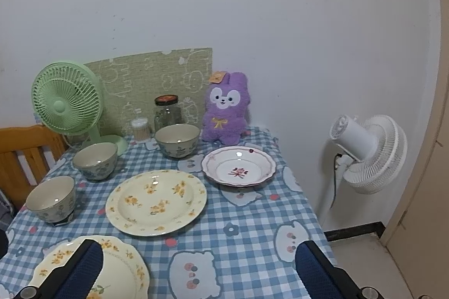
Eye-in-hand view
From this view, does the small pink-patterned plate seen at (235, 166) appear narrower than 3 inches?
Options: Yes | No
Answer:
No
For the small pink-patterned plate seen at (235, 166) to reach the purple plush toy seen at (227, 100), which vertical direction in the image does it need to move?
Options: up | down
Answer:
up
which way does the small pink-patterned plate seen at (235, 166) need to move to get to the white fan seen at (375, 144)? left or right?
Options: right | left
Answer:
right
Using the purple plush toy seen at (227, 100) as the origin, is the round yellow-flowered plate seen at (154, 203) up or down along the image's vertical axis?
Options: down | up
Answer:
down
